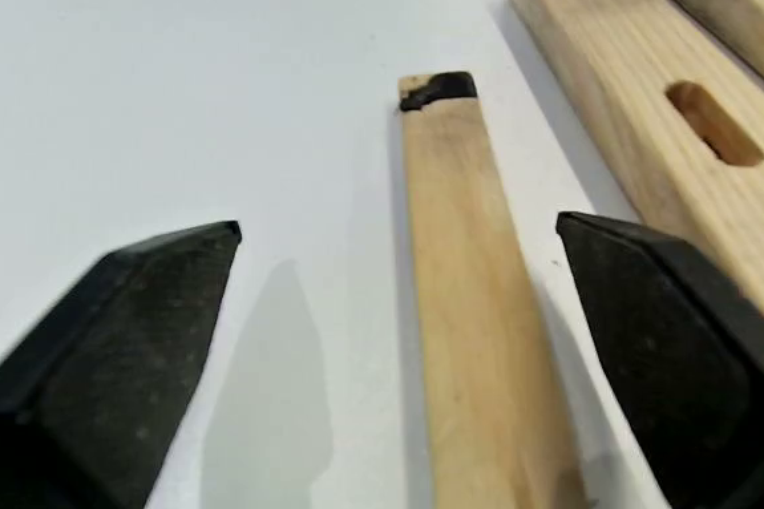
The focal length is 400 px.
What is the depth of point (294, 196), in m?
0.143
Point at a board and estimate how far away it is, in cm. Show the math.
Location: (680, 125)
Edges: (614, 173), (728, 59)
Apparent span = √((728 − 614)² + (173 − 59)²) = 161 px
Real span ≈ 5.0 cm
Depth = focal length × real span / apparent span = 400 × 5.0 / 161 = 12.4 cm
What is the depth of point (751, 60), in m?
0.148
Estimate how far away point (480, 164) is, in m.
0.120
